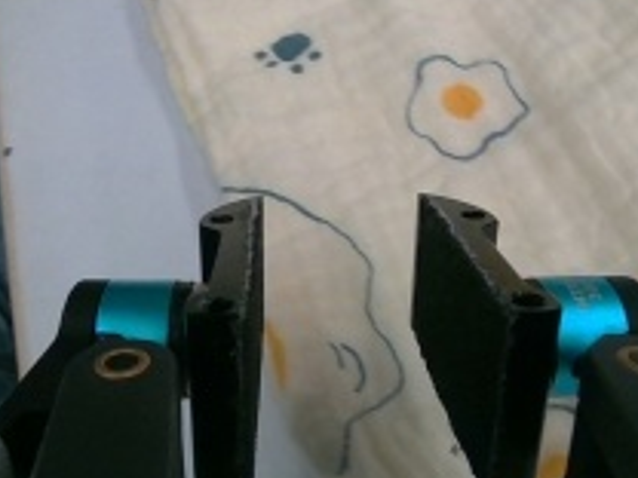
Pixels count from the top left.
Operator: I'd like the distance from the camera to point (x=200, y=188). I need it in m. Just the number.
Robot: 0.169
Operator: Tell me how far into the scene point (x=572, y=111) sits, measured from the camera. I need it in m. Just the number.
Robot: 0.153
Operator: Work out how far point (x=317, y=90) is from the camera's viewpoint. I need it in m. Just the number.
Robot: 0.176
